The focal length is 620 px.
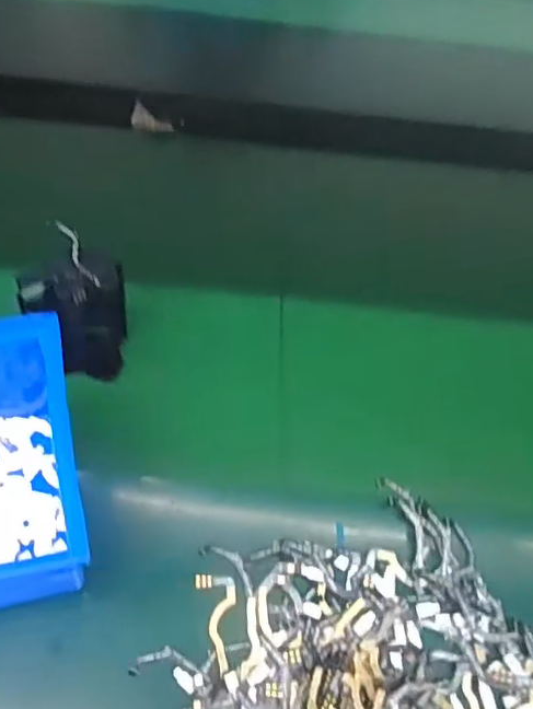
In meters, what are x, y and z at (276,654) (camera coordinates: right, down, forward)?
(0.003, 0.126, 0.257)

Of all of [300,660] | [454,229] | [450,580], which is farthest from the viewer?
[454,229]

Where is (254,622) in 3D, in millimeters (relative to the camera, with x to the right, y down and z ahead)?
(-6, 114, 262)

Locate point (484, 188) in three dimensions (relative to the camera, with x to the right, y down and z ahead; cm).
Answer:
(17.7, -13.6, 53.1)

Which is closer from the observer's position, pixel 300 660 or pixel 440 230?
pixel 300 660

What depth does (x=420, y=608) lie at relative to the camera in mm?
281

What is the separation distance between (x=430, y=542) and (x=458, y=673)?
0.055m

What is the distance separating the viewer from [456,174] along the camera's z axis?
1.724 feet

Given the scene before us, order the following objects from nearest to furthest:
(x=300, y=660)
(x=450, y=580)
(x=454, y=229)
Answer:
(x=300, y=660), (x=450, y=580), (x=454, y=229)

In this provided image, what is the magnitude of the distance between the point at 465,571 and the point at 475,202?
13.43 inches

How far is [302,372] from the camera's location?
1.304 ft

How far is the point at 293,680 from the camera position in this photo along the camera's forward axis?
252 mm

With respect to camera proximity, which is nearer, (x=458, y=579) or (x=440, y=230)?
(x=458, y=579)

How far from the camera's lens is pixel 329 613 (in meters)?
0.271

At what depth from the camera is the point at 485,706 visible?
26.3 centimetres

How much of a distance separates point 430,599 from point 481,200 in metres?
0.361

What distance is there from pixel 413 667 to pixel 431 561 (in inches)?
1.85

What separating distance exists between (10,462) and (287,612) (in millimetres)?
145

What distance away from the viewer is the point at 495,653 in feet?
0.896

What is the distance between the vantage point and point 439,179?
0.527 meters

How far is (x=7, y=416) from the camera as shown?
0.969 feet

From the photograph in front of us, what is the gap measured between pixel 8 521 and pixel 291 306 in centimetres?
21.0
